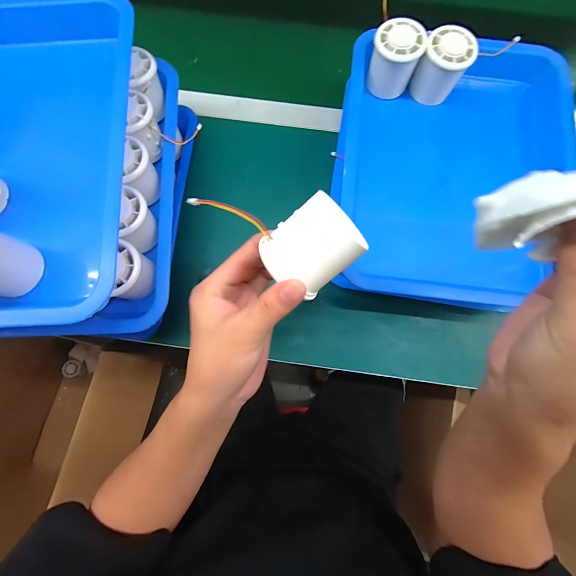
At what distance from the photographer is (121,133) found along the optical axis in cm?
25.8

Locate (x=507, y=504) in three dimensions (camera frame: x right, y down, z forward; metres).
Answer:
(0.167, 0.165, 0.214)

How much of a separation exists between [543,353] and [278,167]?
15.93 inches

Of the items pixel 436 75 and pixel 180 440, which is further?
pixel 436 75

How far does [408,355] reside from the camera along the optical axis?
0.36 m

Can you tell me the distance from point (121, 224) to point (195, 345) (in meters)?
0.15

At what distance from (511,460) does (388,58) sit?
398mm

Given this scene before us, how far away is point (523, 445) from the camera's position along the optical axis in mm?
171

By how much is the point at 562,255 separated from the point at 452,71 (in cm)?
30.1

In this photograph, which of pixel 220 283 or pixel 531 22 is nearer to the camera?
pixel 220 283

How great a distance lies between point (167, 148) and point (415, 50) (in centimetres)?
29.8

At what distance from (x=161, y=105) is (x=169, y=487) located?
41.2cm

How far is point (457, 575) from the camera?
0.787ft

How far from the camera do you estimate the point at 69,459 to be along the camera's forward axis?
62.2cm

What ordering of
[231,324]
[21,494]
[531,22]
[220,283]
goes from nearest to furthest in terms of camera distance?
[231,324] < [220,283] < [531,22] < [21,494]

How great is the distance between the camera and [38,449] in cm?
99.3

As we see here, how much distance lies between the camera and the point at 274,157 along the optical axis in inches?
17.35

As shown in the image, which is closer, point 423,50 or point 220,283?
point 220,283

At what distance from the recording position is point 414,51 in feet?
1.02

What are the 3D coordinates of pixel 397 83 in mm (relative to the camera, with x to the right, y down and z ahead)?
(133, -248, 342)

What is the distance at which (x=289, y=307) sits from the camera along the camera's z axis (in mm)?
180

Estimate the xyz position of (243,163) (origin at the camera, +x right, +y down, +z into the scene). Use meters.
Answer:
(-0.069, -0.195, 0.439)

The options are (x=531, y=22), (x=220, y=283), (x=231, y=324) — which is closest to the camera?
(x=231, y=324)
